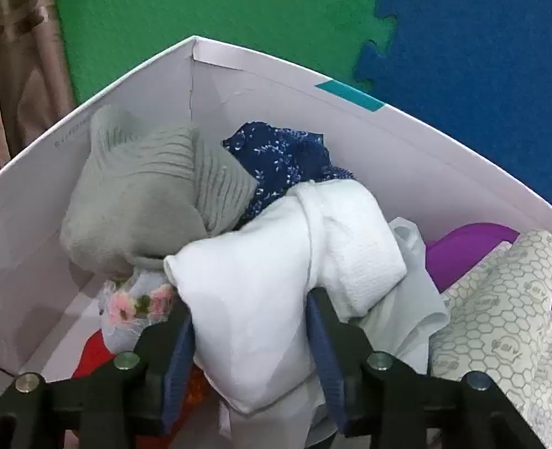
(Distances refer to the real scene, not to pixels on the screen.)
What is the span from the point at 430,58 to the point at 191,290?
30.2cm

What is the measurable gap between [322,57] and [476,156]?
217 millimetres

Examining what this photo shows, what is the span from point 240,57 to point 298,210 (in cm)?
13.0

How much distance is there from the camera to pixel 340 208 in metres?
0.108

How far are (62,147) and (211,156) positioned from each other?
7.6 centimetres

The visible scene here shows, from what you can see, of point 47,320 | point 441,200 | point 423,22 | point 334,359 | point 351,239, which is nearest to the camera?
point 334,359

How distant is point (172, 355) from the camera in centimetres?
7.9

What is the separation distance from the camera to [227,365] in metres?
0.105

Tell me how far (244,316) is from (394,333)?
47 millimetres

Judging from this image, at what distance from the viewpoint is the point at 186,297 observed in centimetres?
9.9

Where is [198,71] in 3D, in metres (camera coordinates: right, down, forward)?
(-0.051, -0.102, 0.206)

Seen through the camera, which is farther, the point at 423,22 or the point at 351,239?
the point at 423,22

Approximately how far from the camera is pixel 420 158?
0.626ft

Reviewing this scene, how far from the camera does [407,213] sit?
0.219 m

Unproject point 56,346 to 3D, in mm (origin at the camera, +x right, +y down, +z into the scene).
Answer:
(-134, 78, 169)

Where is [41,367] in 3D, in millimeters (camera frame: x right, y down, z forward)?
(-141, 91, 158)

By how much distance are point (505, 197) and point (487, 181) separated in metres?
0.018

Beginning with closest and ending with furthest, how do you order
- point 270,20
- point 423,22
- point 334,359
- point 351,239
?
point 334,359
point 351,239
point 423,22
point 270,20

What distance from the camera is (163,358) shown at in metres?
0.078

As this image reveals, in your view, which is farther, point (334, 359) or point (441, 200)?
point (441, 200)

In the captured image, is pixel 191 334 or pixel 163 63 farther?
pixel 163 63

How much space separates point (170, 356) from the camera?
3.08 inches

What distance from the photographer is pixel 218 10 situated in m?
0.333
